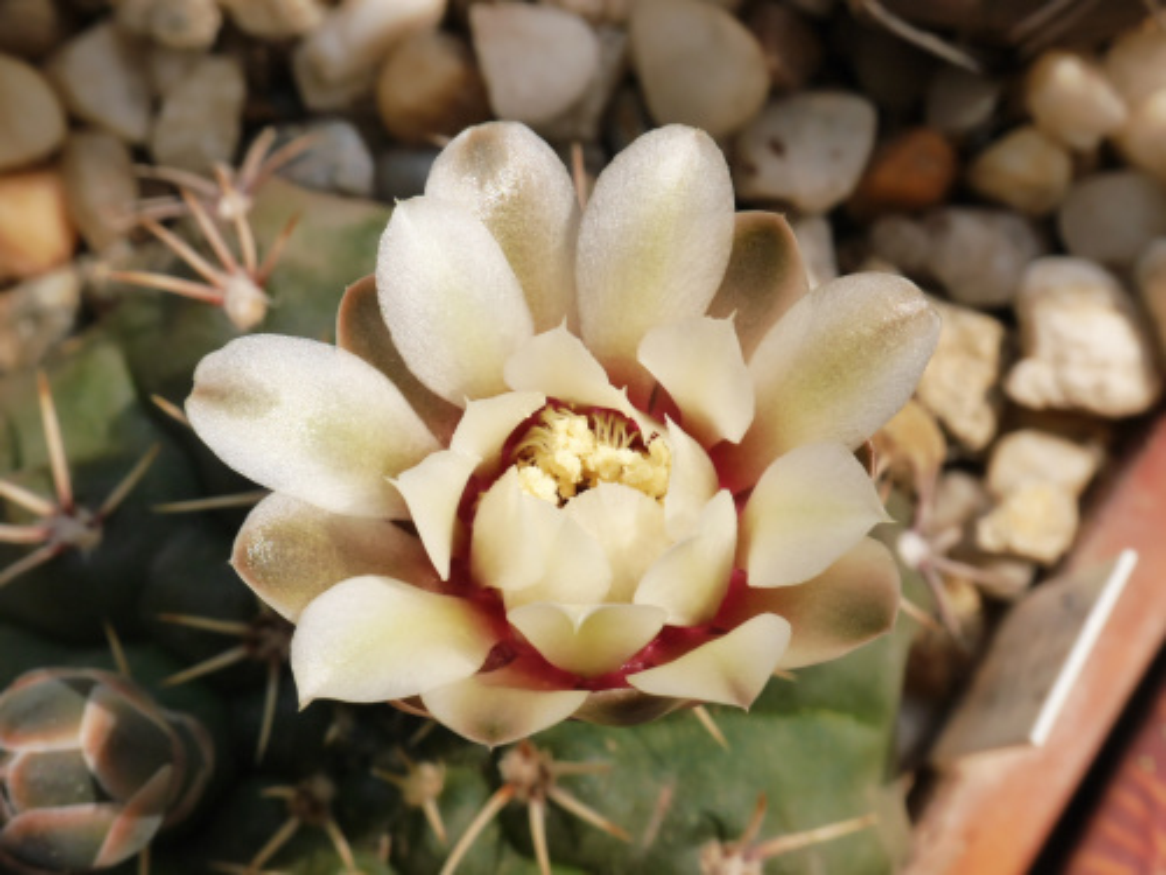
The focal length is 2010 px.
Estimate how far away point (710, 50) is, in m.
0.193
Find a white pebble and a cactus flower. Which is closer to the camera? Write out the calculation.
White pebble: pixel (805, 150), depth ≈ 19.5 cm
Cactus flower: pixel (572, 446), depth ≈ 12.6 cm
Compare the depths: 12.6 < 19.5
Closer to the camera: cactus flower
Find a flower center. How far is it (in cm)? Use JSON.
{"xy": [586, 453], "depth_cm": 12.6}
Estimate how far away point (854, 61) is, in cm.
20.2
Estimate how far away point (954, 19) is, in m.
0.189
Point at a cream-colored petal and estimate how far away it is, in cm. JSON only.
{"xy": [651, 243], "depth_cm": 12.4}
